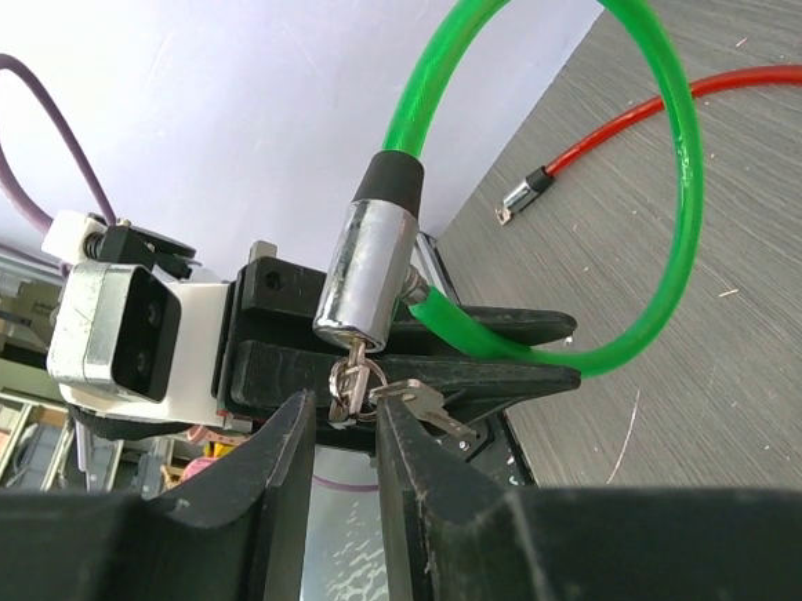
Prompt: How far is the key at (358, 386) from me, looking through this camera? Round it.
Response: It's about 6 in away.

